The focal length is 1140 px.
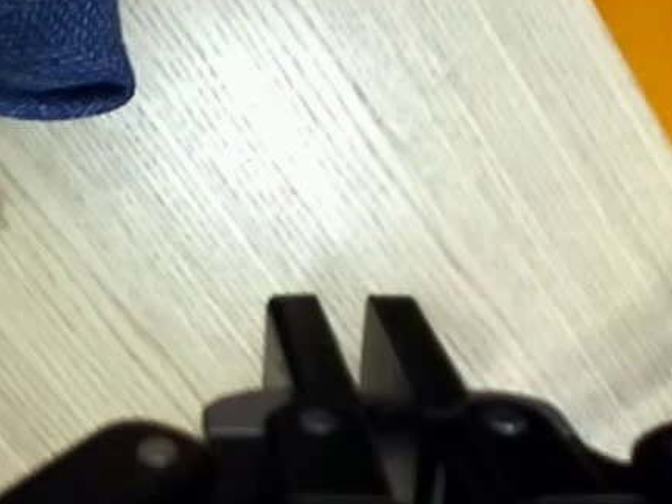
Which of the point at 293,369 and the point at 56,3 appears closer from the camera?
the point at 293,369

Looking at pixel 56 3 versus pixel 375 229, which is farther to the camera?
pixel 375 229

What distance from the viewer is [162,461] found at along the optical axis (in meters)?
0.117

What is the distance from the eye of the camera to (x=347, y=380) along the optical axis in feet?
0.467

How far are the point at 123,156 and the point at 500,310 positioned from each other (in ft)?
0.603

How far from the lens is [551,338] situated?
538 millimetres

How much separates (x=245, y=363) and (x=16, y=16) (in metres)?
0.200

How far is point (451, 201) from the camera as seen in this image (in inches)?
19.85

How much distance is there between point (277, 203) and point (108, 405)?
0.367 feet

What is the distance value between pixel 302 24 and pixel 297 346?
0.327m

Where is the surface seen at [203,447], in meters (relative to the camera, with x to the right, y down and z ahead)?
(-0.014, 0.021, 0.122)

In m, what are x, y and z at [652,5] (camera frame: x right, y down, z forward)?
(0.279, -0.223, 1.100)

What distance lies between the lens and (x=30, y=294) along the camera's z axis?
1.488 ft

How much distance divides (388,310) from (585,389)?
40.5 cm

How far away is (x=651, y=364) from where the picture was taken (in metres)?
0.558

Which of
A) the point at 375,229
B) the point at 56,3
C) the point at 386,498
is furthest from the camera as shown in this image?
the point at 375,229

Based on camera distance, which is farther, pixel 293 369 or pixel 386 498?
pixel 293 369

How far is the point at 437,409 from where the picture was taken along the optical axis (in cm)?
13.8

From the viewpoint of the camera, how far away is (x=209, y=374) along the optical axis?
0.489 metres

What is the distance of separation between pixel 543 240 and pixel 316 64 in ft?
0.434

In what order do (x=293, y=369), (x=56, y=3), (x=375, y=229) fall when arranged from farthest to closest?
(x=375, y=229) → (x=56, y=3) → (x=293, y=369)

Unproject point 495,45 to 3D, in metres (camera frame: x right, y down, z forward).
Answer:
(0.064, -0.085, 0.491)

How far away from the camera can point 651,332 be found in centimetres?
55.4
